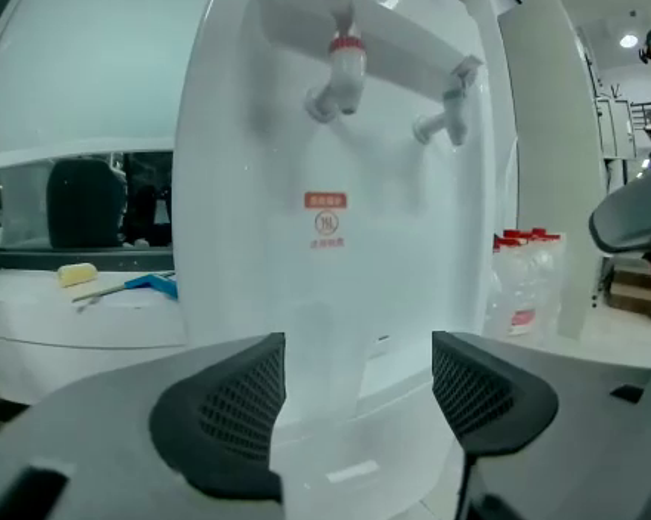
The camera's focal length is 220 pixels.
Operator: does the red-collared tap exceed 0.23 m in distance from the camera
Robot: No
Operator: Nearer to camera: point x=336, y=55, or point x=502, y=105?
Robot: point x=336, y=55
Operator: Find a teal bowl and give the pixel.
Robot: Not in view
